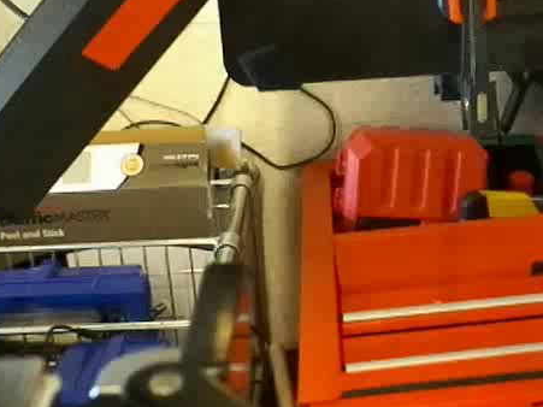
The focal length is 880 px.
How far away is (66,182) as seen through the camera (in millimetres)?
1261

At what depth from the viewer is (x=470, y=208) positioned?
1.186 meters

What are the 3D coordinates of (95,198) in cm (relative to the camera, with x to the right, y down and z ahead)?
(-23.9, -0.7, 123.4)

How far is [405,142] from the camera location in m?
1.212

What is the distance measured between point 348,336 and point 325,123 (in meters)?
0.501

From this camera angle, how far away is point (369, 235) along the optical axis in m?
1.023

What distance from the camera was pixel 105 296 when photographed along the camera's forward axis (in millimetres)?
1128

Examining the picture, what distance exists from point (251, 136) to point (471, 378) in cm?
65.2

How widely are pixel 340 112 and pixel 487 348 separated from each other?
0.569m

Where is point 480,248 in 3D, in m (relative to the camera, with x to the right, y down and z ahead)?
(0.246, 0.053, 1.019)

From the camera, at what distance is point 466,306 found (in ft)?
3.152

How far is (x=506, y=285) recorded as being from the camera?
3.283 ft

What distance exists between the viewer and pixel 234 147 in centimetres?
135.8

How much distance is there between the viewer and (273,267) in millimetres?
1436

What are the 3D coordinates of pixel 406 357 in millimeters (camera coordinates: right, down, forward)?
(136, 155, 881)
